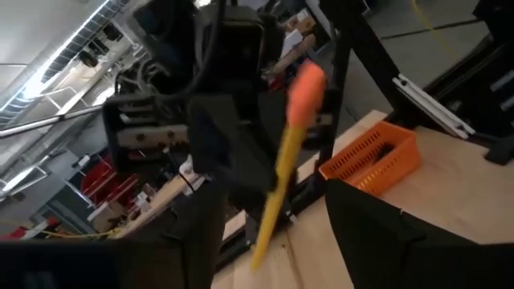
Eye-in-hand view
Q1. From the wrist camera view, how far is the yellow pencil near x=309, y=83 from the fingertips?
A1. ~46 mm.

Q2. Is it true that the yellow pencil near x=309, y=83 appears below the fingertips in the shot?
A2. No.

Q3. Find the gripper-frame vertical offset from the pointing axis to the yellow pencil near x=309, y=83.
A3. Up 44 mm.

